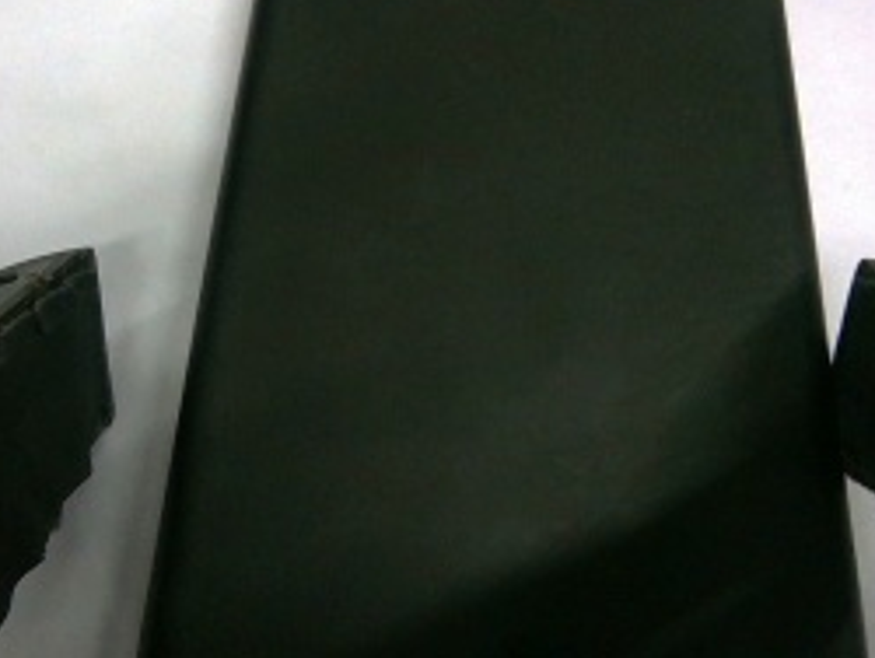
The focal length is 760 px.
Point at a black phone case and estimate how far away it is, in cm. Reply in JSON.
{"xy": [505, 484], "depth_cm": 7.9}
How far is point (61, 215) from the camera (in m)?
0.104
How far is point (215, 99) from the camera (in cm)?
11.1
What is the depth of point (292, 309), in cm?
8.3
